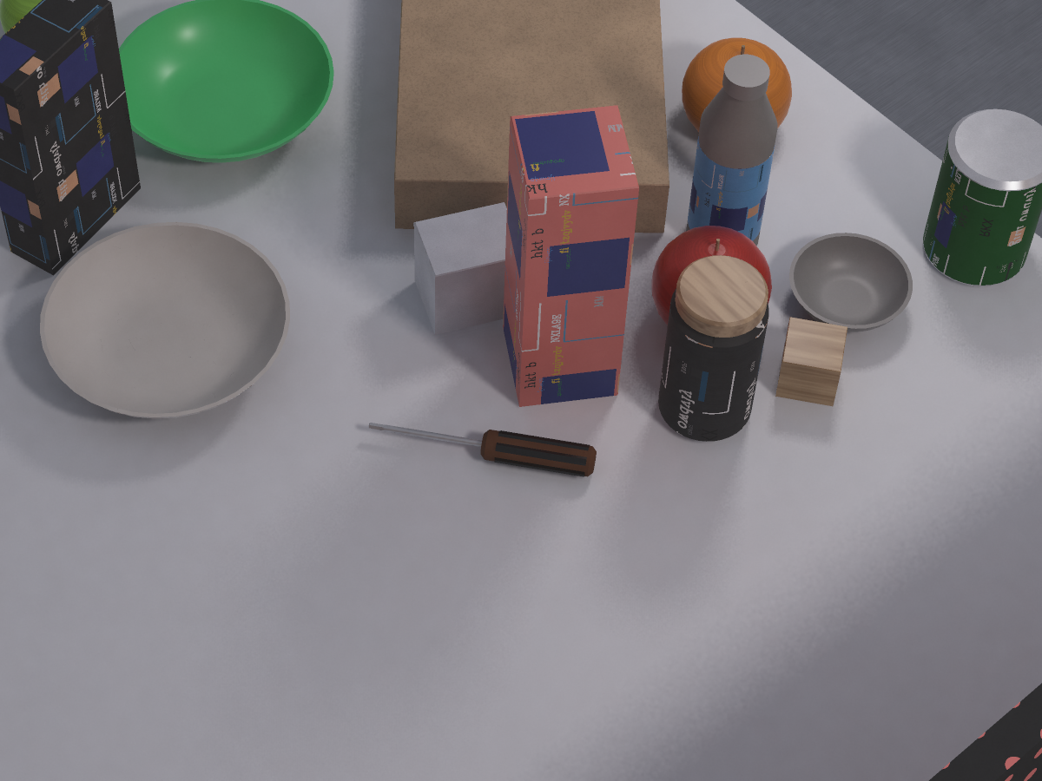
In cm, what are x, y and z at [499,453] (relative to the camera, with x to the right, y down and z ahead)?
(-1.4, 4.1, 151.9)

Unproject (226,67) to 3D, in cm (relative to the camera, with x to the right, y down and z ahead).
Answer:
(-22.1, -24.2, 173.6)

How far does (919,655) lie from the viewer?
1.456 metres

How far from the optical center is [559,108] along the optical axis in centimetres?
165.4

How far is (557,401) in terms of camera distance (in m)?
1.563

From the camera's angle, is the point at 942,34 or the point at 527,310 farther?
the point at 942,34

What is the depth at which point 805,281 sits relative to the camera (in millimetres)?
1620

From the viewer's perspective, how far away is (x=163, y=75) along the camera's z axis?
1.721 metres

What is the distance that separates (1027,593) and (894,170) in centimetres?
36.4

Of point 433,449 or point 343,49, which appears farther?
point 343,49

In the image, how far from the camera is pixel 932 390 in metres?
1.579

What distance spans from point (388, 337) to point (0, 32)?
0.417 m

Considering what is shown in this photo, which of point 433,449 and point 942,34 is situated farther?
point 942,34

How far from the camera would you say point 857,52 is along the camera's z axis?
273.3 centimetres

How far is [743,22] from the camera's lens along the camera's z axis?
1785 mm

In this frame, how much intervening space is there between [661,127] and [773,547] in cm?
32.8

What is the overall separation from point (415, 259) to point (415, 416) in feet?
0.385
